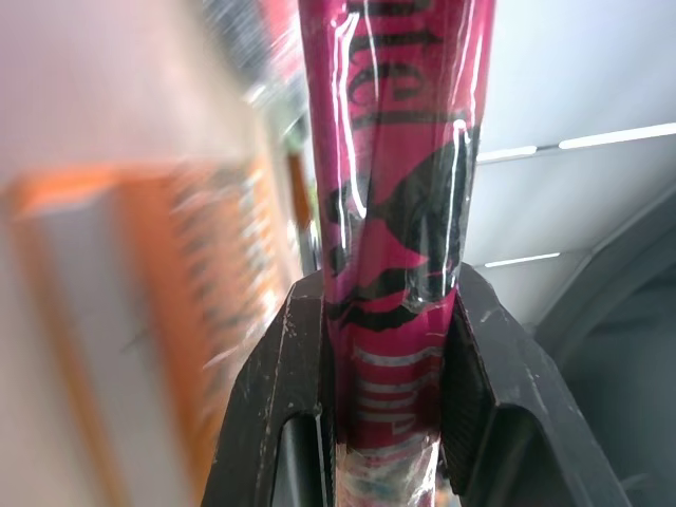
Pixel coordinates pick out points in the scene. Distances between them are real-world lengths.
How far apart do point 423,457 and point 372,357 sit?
0.024 metres

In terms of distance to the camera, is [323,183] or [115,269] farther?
[115,269]

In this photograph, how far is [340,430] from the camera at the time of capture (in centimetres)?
7.1

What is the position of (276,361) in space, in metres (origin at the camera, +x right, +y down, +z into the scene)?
(-0.009, 0.016, 0.061)

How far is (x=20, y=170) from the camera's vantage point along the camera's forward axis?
0.085 metres

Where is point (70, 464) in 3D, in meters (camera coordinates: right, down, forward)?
(-0.059, 0.046, 0.091)

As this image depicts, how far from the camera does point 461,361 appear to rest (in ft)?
0.202

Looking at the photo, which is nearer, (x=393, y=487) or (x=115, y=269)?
(x=393, y=487)

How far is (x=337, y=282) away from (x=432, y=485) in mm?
42

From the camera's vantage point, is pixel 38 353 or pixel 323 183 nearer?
pixel 323 183

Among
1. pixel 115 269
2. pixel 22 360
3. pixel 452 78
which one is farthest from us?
pixel 115 269

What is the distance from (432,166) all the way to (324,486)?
48 millimetres

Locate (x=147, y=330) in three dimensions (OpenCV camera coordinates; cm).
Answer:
(-5.7, 2.2, 12.4)

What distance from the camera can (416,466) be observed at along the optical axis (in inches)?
2.87

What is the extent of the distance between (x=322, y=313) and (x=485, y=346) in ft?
0.082

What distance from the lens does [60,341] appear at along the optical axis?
0.307 feet

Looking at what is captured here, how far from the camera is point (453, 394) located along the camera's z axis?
64 millimetres

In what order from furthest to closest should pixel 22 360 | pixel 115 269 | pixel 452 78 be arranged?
pixel 115 269, pixel 22 360, pixel 452 78

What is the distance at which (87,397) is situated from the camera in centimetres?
10.0

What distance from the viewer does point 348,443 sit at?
72 mm

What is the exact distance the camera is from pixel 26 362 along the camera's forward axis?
0.270 ft

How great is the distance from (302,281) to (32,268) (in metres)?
0.060

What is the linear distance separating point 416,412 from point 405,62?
5.3cm
